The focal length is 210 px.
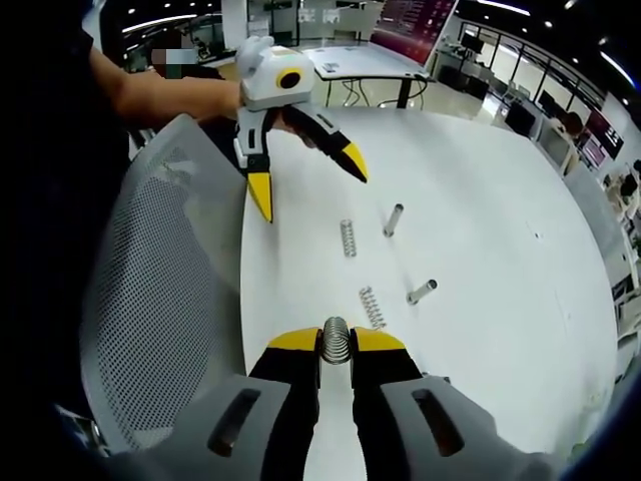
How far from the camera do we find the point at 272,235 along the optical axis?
0.29m

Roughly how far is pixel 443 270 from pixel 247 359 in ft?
0.92

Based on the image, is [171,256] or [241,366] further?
[241,366]

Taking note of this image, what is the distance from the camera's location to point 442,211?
1.061 ft

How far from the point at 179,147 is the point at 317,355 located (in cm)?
29.8

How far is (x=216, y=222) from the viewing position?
29.0 centimetres

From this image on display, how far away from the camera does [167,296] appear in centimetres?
17.4

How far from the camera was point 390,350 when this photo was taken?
0.256 feet

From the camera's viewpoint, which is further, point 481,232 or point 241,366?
point 481,232

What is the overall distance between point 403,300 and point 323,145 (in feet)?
0.69

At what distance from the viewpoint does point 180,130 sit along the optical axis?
21.4cm

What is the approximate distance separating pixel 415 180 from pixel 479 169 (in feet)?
0.71

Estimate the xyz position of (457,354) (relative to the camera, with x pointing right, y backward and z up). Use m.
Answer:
(0.163, -0.203, -0.151)

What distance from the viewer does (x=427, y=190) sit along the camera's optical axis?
34.8 centimetres

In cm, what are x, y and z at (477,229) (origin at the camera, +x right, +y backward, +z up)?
(25.9, -30.6, 1.0)

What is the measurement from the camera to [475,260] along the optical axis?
10.83 inches

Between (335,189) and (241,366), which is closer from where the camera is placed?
(241,366)
